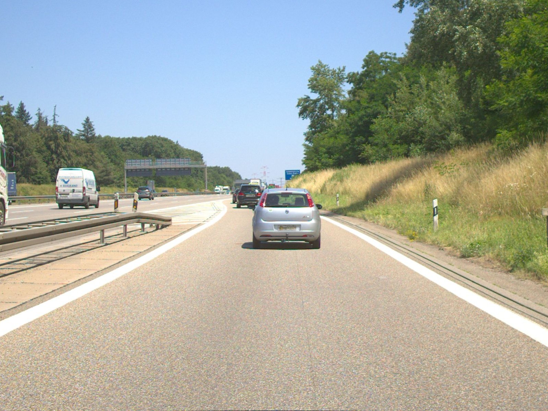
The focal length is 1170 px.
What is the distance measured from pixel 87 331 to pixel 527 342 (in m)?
4.46

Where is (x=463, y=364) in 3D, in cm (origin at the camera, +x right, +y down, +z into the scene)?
(163, 136, 1011)

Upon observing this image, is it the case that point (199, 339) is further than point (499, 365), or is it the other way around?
point (199, 339)

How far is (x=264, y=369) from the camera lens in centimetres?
972

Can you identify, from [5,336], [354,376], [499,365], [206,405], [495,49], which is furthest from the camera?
[495,49]

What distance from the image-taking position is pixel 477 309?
14.6 meters

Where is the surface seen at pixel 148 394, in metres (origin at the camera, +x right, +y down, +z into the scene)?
(-0.90, 1.35, 8.44)

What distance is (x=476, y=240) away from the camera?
26.3m

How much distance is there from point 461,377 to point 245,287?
27.6 ft

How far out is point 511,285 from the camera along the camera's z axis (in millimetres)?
18050

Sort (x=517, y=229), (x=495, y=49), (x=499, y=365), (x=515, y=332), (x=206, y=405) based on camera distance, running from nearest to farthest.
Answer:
(x=206, y=405) → (x=499, y=365) → (x=515, y=332) → (x=517, y=229) → (x=495, y=49)

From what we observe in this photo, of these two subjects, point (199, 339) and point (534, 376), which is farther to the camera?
point (199, 339)

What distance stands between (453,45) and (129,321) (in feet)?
166

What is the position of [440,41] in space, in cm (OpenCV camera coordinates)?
(853, -832, 6021)

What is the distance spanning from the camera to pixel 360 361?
33.2 feet

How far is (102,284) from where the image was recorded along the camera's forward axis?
58.3 ft

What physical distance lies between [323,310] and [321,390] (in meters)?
5.65

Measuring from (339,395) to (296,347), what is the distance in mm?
2409

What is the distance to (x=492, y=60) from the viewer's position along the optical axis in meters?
59.0

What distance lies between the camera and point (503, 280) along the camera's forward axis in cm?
1896

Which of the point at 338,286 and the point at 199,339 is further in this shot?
the point at 338,286

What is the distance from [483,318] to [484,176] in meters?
26.5

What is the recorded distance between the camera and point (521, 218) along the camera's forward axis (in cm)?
2808
